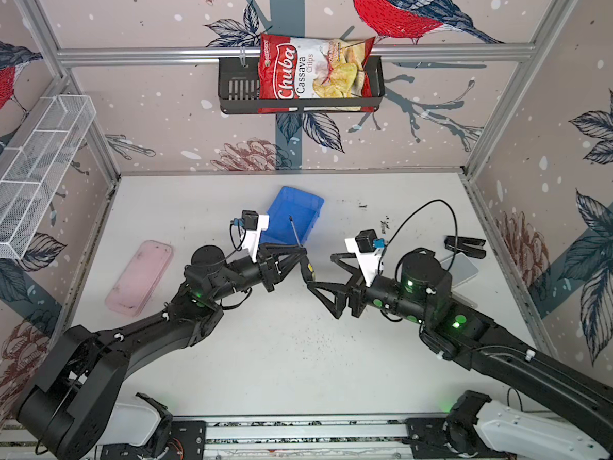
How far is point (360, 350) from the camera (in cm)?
86.6
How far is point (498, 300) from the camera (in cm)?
94.9
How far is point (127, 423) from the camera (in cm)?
55.9
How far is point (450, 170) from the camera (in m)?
1.263
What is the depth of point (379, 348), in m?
0.867
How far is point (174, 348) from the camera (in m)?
0.588
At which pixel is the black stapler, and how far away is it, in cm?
(468, 246), 102.1 cm
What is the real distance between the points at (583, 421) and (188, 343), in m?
0.538
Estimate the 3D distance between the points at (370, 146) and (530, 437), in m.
0.847
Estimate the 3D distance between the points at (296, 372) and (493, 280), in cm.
57.2
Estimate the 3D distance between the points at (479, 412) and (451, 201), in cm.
67.0
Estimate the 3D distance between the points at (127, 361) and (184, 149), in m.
0.856
